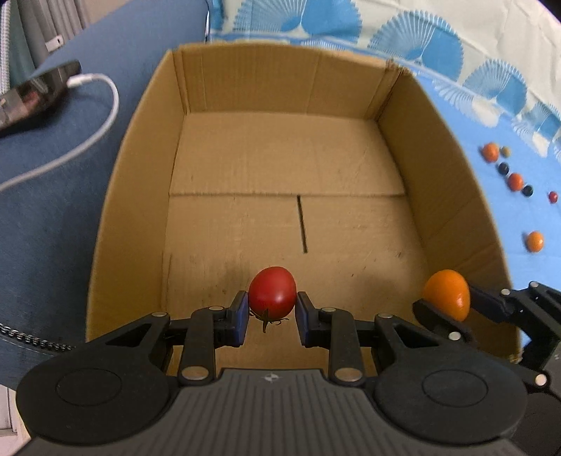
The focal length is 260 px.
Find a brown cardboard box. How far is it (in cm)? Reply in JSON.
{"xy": [242, 138], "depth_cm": 29.5}
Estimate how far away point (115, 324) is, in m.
0.13
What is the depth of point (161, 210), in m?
0.23
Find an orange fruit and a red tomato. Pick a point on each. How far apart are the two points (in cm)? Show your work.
Orange fruit: at (447, 290), depth ≈ 14.1 cm
Red tomato: at (271, 292), depth ≈ 14.0 cm
Gap across the image ≈ 11.5 cm
Depth gap = 14.1 − 14.0 = 0.1 cm
Total distance = √(gap across the image² + depth gap²) = √(11.5² + 0.1²) = 11.5 cm
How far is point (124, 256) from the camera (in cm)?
15.3
